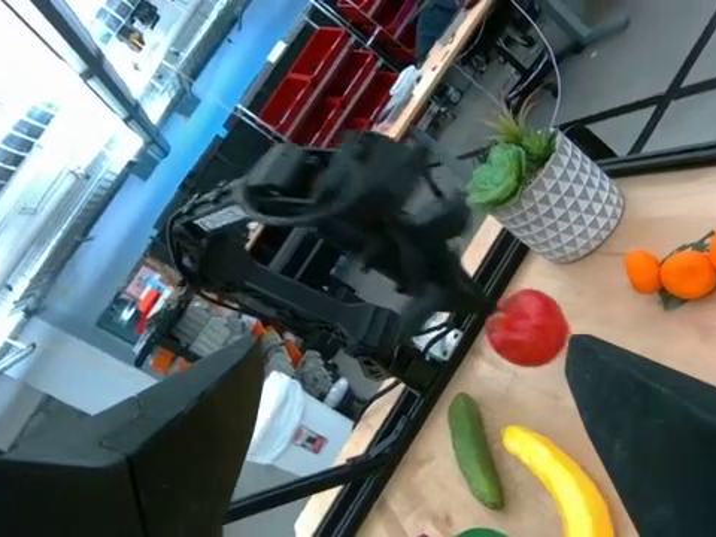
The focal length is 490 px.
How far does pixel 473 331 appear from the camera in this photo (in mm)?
705

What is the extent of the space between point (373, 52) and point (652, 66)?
8.898 feet

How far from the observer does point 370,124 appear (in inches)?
167.59

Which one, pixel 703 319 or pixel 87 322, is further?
pixel 87 322

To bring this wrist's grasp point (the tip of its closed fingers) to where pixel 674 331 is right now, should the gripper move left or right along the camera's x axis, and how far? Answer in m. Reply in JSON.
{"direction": "right", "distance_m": 0.280}

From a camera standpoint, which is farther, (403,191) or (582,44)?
(582,44)

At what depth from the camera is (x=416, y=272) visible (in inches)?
18.36

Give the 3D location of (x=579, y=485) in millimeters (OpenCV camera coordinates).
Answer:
(187, 183, 400)

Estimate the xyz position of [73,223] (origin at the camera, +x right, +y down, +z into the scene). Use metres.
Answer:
(-2.578, -0.413, 4.400)

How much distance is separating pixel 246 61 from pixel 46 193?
2.124 m

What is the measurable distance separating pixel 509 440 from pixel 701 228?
0.952 feet

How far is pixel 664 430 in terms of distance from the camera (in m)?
0.074

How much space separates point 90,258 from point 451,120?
3.588 metres

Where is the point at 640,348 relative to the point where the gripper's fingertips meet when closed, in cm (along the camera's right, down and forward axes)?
(26.1, 5.8, 35.0)

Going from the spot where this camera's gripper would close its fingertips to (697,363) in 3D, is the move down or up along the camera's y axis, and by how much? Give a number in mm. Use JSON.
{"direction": "down", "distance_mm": 62}

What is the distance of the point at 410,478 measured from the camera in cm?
64.9

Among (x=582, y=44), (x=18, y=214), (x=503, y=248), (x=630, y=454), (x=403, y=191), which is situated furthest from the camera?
(x=18, y=214)

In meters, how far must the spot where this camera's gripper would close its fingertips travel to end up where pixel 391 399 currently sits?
0.708

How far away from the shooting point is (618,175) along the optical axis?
2.066 ft

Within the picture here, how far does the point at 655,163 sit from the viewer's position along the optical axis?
56.4cm

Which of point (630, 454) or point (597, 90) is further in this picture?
point (597, 90)

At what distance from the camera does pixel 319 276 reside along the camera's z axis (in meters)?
4.154

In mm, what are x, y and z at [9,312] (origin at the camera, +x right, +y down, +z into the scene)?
(-3135, 396, 4360)

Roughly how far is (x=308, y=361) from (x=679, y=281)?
2.934 meters

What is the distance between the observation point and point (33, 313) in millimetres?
4584

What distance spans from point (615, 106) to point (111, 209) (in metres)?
4.255

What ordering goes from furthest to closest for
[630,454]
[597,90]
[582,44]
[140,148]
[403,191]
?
[140,148] → [582,44] → [597,90] → [403,191] → [630,454]
